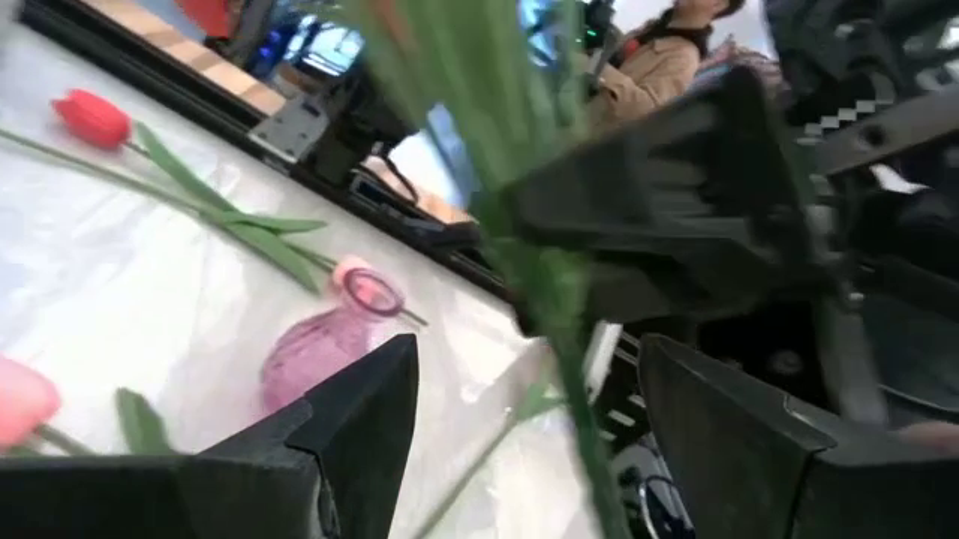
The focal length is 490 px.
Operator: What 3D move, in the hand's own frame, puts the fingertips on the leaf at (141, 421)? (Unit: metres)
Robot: 0.188 metres left; 0.101 metres down; 0.110 metres forward
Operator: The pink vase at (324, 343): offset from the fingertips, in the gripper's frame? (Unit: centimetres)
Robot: 10.4 centimetres left; 7.9 centimetres down; 15.5 centimetres forward
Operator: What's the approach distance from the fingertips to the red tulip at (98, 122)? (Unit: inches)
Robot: About 11.2 inches
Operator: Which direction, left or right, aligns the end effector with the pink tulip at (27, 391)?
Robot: Left
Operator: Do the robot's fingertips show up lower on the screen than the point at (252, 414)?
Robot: Nope
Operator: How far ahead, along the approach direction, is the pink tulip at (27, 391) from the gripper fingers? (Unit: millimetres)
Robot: About 80 millimetres
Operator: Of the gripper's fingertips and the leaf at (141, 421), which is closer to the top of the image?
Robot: The gripper's fingertips
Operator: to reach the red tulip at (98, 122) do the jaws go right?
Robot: Nope
